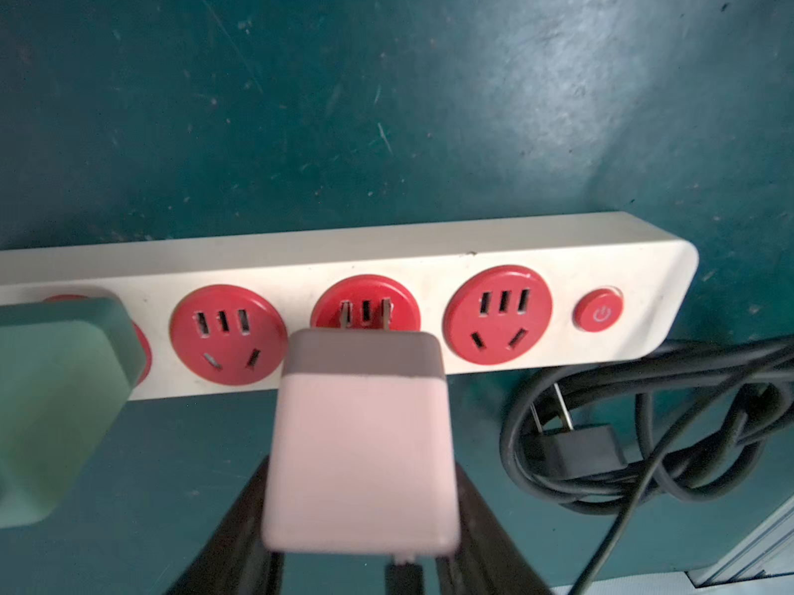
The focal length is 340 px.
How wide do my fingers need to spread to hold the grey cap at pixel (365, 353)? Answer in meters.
0.011 m.
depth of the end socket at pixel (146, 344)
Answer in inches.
4.3 in.
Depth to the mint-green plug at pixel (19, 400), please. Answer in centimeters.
6.7 cm.
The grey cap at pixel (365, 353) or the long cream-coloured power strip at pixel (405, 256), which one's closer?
The grey cap.
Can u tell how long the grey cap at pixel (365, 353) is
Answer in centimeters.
3.8 cm.
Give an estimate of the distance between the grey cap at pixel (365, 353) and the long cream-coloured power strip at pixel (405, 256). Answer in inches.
1.4 in.
